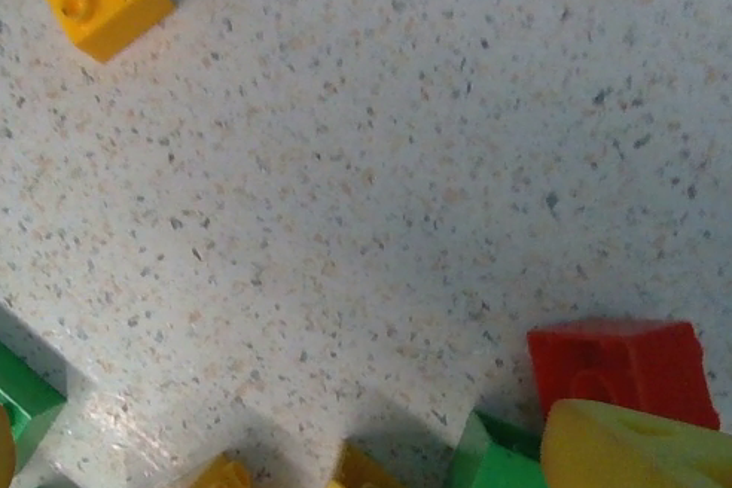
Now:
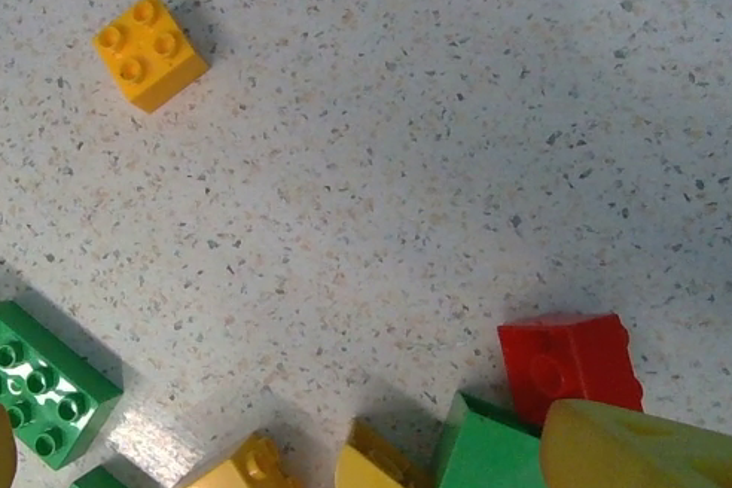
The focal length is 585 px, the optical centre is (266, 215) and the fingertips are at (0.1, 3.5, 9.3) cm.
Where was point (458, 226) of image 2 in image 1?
[479, 206]
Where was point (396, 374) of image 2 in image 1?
[397, 387]
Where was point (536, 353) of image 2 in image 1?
[580, 368]
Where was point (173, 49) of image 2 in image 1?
out of view
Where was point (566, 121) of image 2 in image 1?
[618, 74]
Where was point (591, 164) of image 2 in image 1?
[649, 129]
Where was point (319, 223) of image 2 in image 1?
[306, 200]
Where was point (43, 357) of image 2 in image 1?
out of view
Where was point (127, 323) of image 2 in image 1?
[73, 317]
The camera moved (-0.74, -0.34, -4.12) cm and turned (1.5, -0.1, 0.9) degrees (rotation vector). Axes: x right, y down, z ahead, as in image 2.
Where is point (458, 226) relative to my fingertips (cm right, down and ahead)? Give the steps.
Match in image 1: (479, 206)
Lens distortion: small
Corrected for the turn = (479, 206) rotated by (-1.5, 0.1, -0.9) degrees = (480, 218)
Parallax in x = 480 - 458 = 22 px
Pixels from centre = 480 - 266 = 214 px
Depth = (focal length * move right - pixels from centre * move ahead) / parallax = (585 * (-0.74) - 214 * (-4.12)) / 22 = (-432.9 - (-881.68)) / 22 = 448.78 / 22 = 20.4 cm
Right of the camera = (x - centre x) * depth / focal length = (458 - 266) * 20.4 / 585 = 6.7 cm
Down from the camera = (y - centre y) * depth / focal length = (226 - 215) * 20.4 / 585 = 0.4 cm
From the fingertips = (right, down, depth) - fingertips = (6.7, 0.4, 20.4) - (0.1, 3.5, 9.3) = (6.6, -3.1, 11.1) cm
Is that point where the fingertips would close? no
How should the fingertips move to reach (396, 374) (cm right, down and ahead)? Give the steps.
Match in image 1: (397, 387)
Lens distortion: small
Corrected for the turn = (397, 387) rotated by (-1.5, 0.1, -0.9) degrees = (402, 402)
Parallax in y = 402 - 374 = 28 px
Pixels from centre = 402 - 215 = 187 px
Depth = (focal length * move down - pixels from centre * move ahead) / parallax = (585 * (-0.34) - 187 * (-4.12)) / 28 = (-198.9 - (-770.44)) / 28 = 571.54 / 28 = 20.4 cm
Right of the camera = (x - centre x) * depth / focal length = (396 - 266) * 20.4 / 585 = 4.5 cm
Down from the camera = (y - centre y) * depth / focal length = (374 - 215) * 20.4 / 585 = 5.5 cm
From the fingertips = (right, down, depth) - fingertips = (4.5, 5.5, 20.4) - (0.1, 3.5, 9.3) = (4.4, 2.0, 11.1) cm
Is that point where the fingertips would close? no
